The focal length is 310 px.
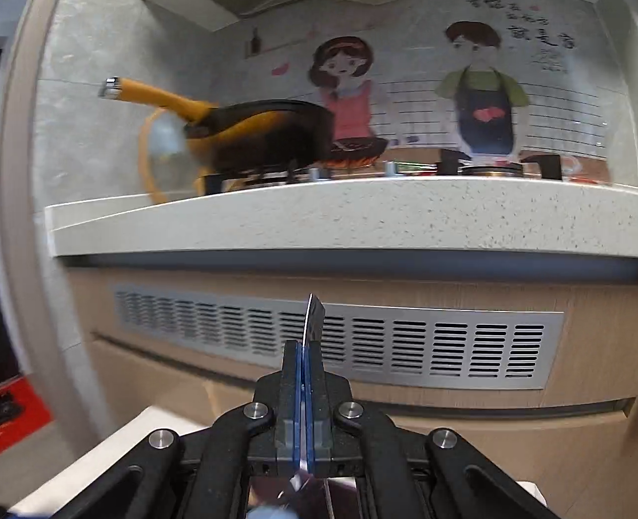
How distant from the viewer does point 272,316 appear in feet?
0.99

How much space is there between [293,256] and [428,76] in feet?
2.31

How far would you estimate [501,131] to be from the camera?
2.106 ft

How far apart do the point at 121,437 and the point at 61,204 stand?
467 mm

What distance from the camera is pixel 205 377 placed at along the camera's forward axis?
0.38 m

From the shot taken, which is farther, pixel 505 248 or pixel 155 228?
pixel 155 228

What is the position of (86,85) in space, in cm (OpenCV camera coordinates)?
(-52.4, -41.1, 46.0)

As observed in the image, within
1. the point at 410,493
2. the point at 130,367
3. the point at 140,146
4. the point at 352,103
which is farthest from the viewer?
the point at 352,103

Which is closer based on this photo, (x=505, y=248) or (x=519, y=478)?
(x=505, y=248)

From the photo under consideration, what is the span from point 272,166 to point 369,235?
349 millimetres

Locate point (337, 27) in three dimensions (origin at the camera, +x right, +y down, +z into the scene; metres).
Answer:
(0.067, -0.694, 0.717)

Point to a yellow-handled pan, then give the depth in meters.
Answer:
(254, 132), 0.459 meters

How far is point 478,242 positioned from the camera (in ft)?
0.66

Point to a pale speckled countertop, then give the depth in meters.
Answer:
[353, 217], 0.230 meters

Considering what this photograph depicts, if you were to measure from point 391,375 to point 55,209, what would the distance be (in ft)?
2.16

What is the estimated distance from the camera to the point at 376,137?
0.77 metres

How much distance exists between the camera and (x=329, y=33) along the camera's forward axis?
2.400 feet

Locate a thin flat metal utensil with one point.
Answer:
(313,315)

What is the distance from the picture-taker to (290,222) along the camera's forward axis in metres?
0.25

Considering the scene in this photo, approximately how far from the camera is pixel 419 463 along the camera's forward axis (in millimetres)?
61
